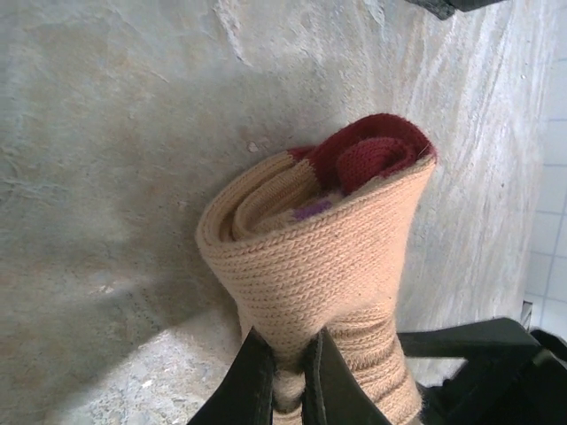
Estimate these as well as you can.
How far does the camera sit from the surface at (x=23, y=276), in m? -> 0.072 meters
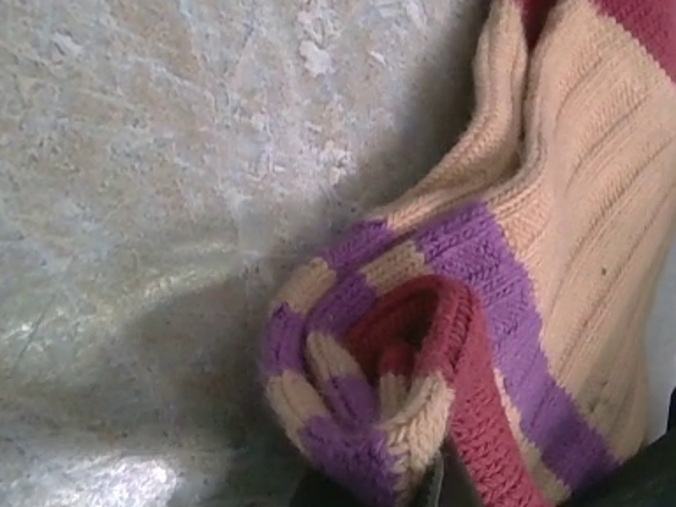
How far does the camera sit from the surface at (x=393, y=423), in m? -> 0.082 meters
